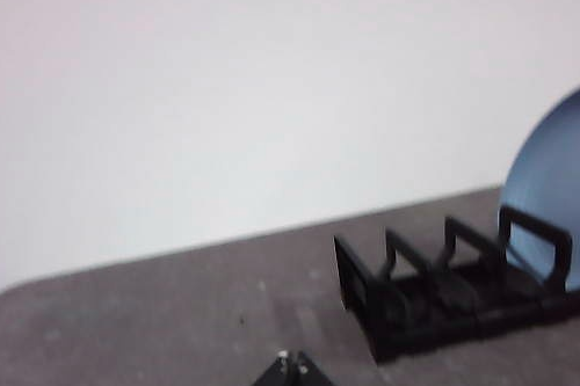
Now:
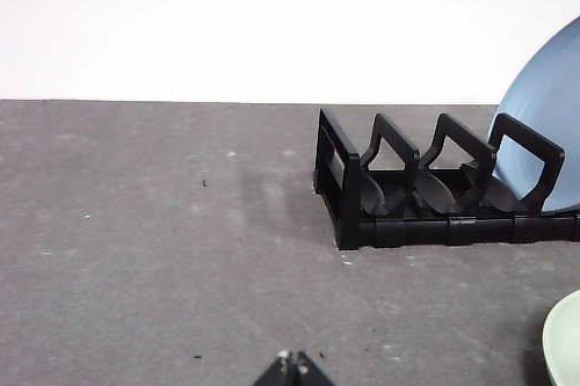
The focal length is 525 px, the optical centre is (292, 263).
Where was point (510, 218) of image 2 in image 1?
[537, 303]
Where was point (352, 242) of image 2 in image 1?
[388, 354]
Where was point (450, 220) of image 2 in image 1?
[478, 317]
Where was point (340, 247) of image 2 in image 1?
[377, 362]
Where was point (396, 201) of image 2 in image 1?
[421, 306]
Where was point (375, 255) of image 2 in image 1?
[412, 364]
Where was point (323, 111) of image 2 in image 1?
[336, 238]
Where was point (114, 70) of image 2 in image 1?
[148, 229]
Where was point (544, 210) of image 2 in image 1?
[568, 289]
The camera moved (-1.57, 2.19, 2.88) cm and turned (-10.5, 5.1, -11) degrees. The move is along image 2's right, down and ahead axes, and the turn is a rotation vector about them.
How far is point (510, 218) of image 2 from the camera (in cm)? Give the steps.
Same point in image 1: (537, 303)
Lens distortion: small
With the camera's turn undone = (537, 303) rotated by (10.5, -5.1, 11) degrees = (479, 247)
Parallax in x = 479 - 510 = -31 px
Pixels from centre = 479 - 292 = 187 px
Depth = (focal length * move right - pixels from centre * move ahead) / parallax = (525 * (-1.57) - 187 * 2.88) / (-31) = (-824.25 - 538.56) / (-31) = -1362.81 / (-31) = 44.0 cm
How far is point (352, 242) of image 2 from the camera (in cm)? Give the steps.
Same point in image 1: (388, 354)
Lens distortion: small
With the camera's turn undone = (388, 354) rotated by (10.5, -5.1, 11) degrees = (330, 269)
Parallax in y = 269 - 242 = 27 px
Pixels from centre = 269 - 263 = 6 px
Depth = (focal length * move down - pixels from centre * move ahead) / parallax = (525 * 2.19 - 6 * 2.88) / 27 = (1149.75 - 17.28) / 27 = 1132.47 / 27 = 41.9 cm
